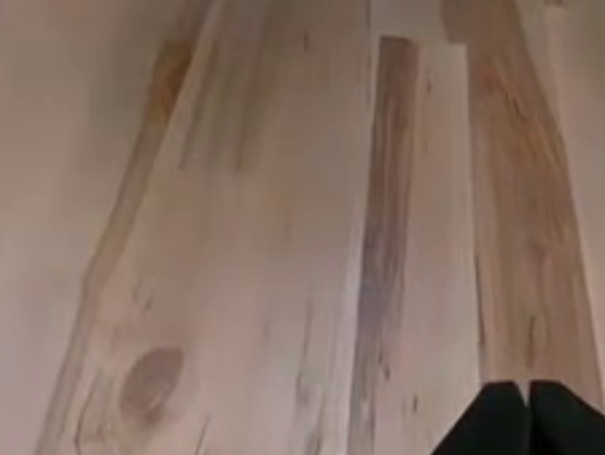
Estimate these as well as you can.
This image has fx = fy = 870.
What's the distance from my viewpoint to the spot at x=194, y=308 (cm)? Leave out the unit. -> 32.2
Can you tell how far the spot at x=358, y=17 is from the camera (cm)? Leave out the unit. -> 46.4
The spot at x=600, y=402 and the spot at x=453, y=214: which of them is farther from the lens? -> spot at x=453, y=214
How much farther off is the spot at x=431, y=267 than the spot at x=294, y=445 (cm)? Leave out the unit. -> 5.6
